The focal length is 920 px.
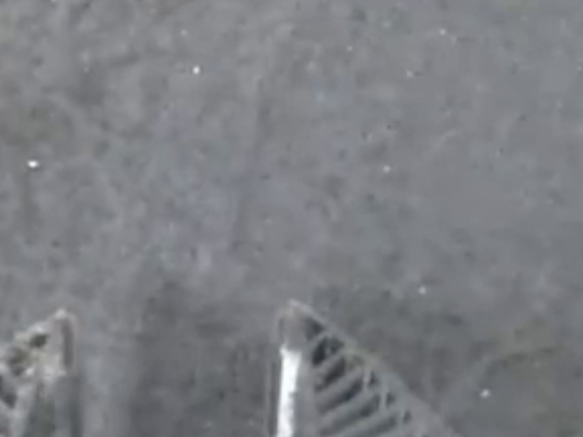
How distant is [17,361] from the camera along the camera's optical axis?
0.110m

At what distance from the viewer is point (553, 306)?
137 millimetres

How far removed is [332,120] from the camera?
13.5 centimetres

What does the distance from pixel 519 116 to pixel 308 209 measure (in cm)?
3.3

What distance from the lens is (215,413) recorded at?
13.3 cm

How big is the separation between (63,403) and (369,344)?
4.5cm

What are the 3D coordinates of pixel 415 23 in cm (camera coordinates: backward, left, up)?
(-13.6, -1.8, 2.8)

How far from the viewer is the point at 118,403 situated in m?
0.131

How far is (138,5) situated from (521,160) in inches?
2.34

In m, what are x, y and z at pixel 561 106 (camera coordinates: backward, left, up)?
(-0.137, -0.038, 0.016)

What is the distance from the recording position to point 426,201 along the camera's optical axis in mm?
136

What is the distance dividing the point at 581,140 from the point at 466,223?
0.020 metres

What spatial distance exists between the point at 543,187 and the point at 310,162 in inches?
1.30

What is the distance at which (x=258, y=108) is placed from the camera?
0.441 feet

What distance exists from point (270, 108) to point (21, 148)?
0.037 m

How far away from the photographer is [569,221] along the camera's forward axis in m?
0.137

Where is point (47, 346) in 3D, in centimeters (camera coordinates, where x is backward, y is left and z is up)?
(-11.2, 3.0, -1.6)

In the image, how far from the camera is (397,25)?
13.6 cm
